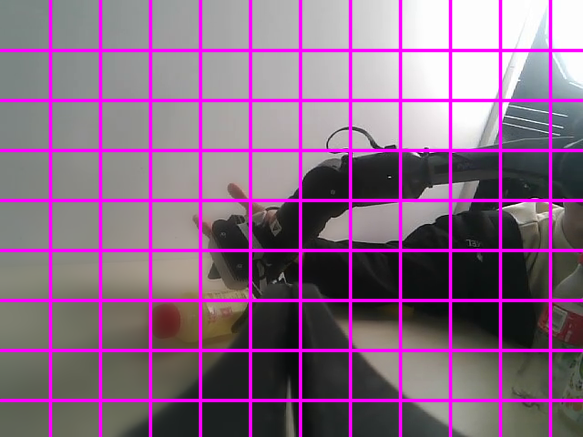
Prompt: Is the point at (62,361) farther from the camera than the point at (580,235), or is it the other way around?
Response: The point at (580,235)

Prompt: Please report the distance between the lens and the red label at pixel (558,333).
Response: About 21.7 inches

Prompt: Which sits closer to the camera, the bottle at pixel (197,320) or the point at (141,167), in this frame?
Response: The bottle at pixel (197,320)

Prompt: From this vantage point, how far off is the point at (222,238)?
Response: About 20.5 inches

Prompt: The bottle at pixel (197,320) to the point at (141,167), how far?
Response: About 11.7 inches

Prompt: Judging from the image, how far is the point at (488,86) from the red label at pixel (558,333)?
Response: About 33.3 inches

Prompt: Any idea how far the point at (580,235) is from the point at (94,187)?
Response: About 30.3 inches

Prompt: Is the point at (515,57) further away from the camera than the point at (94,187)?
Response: Yes

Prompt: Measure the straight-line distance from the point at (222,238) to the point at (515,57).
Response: About 40.9 inches

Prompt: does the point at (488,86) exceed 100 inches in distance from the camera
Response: No

